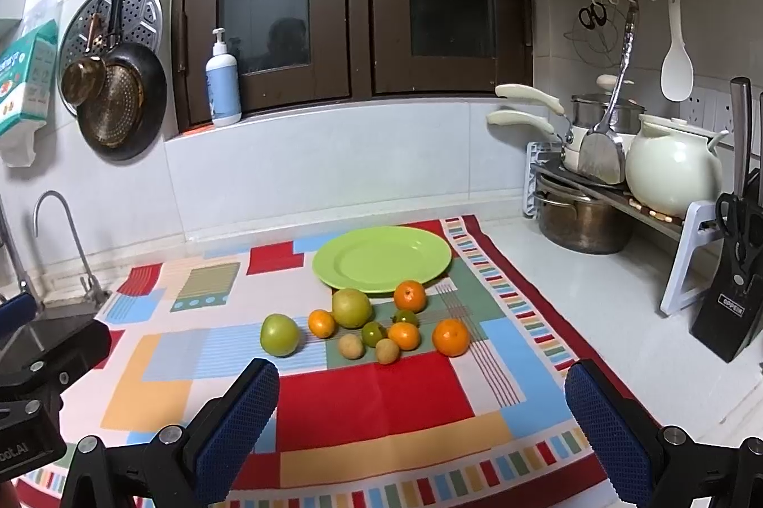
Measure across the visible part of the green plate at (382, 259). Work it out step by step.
Actual size ≈ 22.1 cm
Edge pixels: (313, 270), (451, 251)
Size in pixels = √((451 - 313)² + (270 - 251)²) = 139 px
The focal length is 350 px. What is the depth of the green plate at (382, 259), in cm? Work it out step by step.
Depth = focal length × actual size / size in pixels = 350 × 22.1 / 139 = 55.6 cm
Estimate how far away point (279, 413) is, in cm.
29.8
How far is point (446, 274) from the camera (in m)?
0.534
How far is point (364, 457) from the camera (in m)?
0.259
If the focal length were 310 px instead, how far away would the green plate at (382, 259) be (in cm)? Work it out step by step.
Depth = focal length × actual size / size in pixels = 310 × 22.1 / 139 = 49.3 cm
